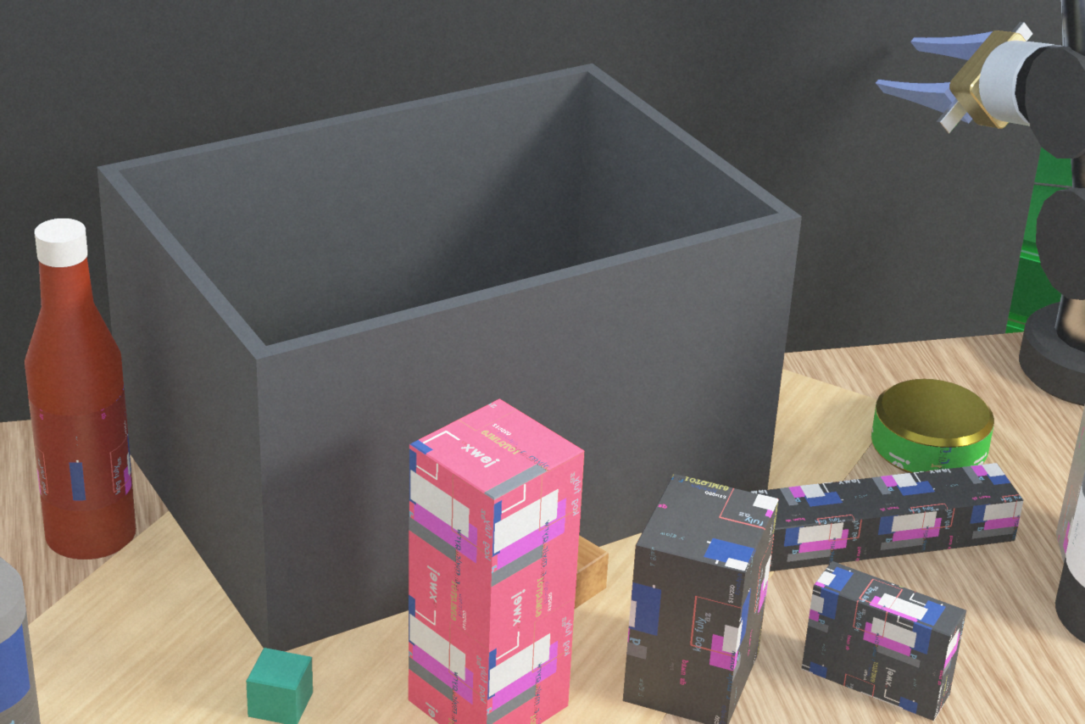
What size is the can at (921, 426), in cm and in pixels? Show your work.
Physical size ≈ 8.5 cm
Endpoints: (872, 426), (993, 426)
Size in pixels = 993 - 872 = 121 px
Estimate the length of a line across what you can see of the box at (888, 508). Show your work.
Physical size ≈ 5.4 cm
Endpoints: (884, 476), (894, 555)
Size in pixels = √((894 - 884)² + (555 - 476)²) = 80 px
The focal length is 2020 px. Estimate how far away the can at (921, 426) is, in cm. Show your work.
Distance = focal length × physical size / size in pixels = 2020 × 8.5 / 121 = 141.9 cm
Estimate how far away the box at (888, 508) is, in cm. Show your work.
Distance = focal length × physical size / size in pixels = 2020 × 5.4 / 80 = 136.3 cm
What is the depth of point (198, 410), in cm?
125.9
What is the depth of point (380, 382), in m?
1.193
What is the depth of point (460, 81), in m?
1.695
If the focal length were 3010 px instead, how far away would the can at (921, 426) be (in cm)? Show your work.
Distance = focal length × physical size / size in pixels = 3010 × 8.5 / 121 = 211.4 cm
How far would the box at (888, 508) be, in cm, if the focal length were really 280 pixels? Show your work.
Distance = focal length × physical size / size in pixels = 280 × 5.4 / 80 = 18.9 cm
